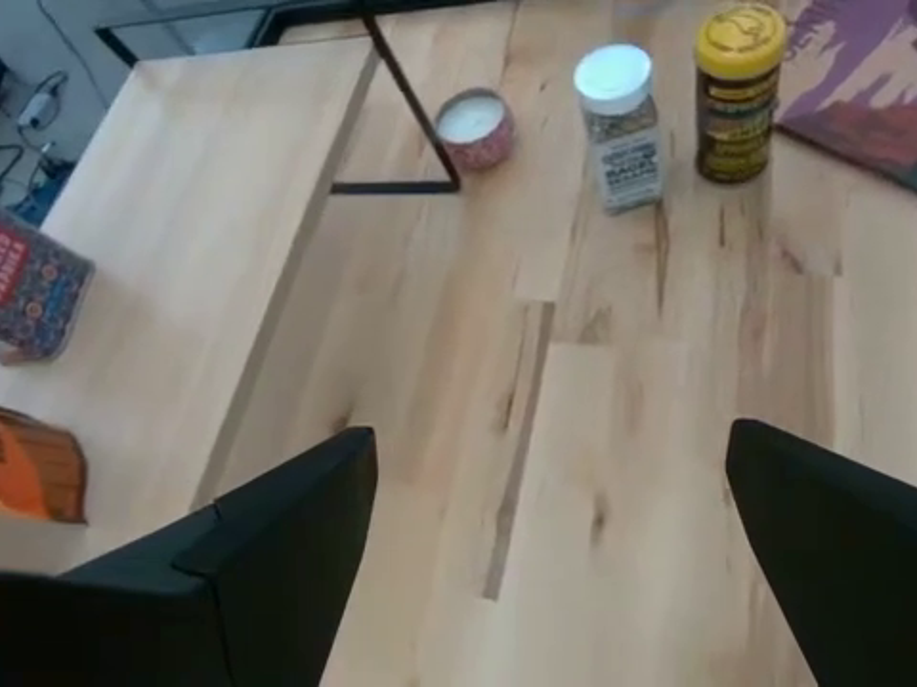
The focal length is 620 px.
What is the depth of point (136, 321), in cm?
32.3
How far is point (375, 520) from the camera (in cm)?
39.6
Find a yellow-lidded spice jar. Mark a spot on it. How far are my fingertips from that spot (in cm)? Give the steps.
Where the fingertips would meet: pixel (559, 457), depth ≈ 11.0 cm
Yellow-lidded spice jar: pixel (740, 37), depth ≈ 34.0 cm
Forward = object depth - fingertip depth = 34.0 - 11.0 = 23.0 cm
Right of the fingertips ≈ 12.2 cm
Down from the fingertips ≈ -19.2 cm
Total distance = sqrt(forward^2 + right^2 + down^2) = sqrt(23.0^2 + 12.2^2 + (-19.2)^2) = 32.3 cm
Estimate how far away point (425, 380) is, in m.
0.43
